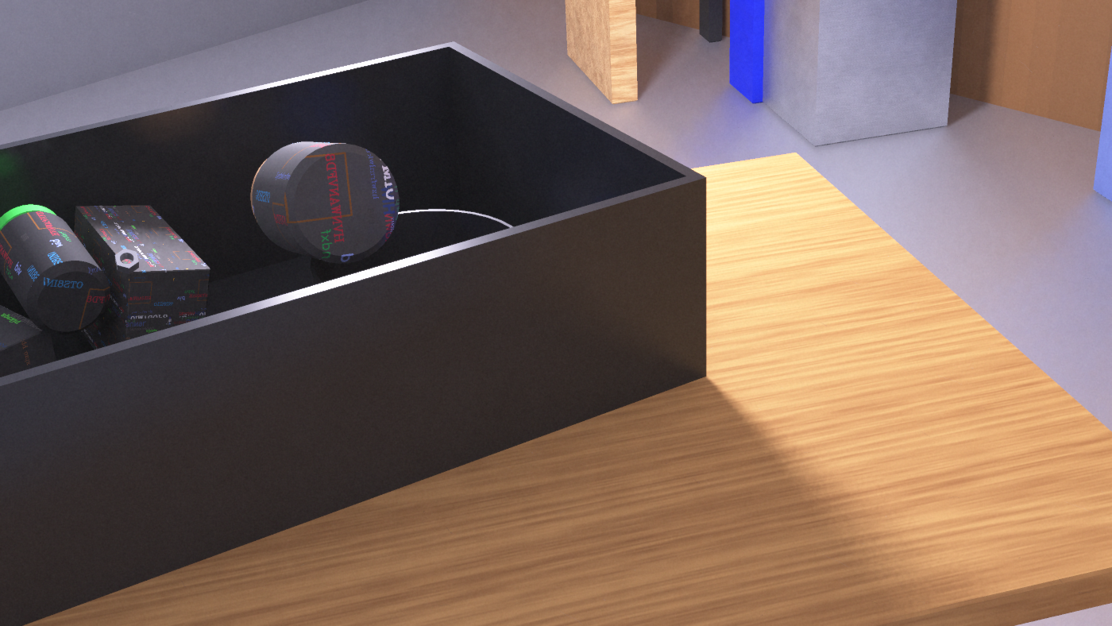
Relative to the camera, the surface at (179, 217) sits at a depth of 135.2 centimetres.
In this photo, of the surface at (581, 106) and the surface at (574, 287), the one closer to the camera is the surface at (574, 287).
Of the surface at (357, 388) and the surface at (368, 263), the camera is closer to the surface at (357, 388).
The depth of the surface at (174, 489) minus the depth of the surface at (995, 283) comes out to -167.9 centimetres.
